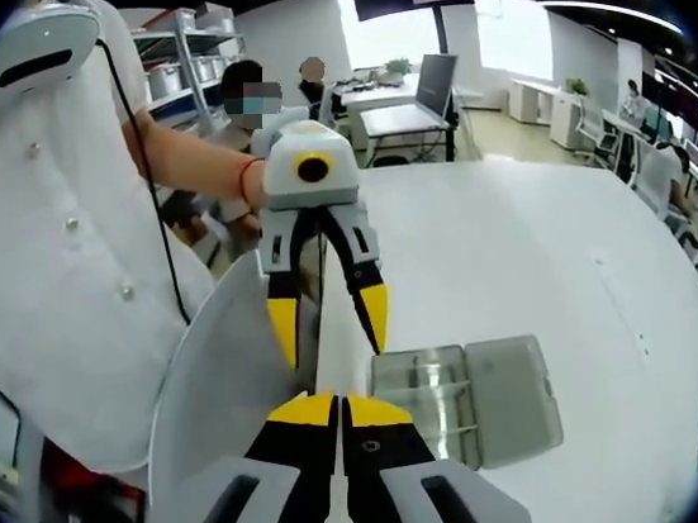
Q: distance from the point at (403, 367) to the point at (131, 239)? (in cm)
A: That's roughly 35.6 cm.
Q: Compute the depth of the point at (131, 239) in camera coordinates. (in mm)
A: The depth is 197 mm.
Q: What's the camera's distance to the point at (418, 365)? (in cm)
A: It's about 32.3 cm away.
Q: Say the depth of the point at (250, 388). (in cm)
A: Somewhere near 28.6 cm.
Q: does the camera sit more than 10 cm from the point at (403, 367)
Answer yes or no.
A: yes
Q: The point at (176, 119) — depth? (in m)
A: The point at (176, 119) sits about 1.732 m away.
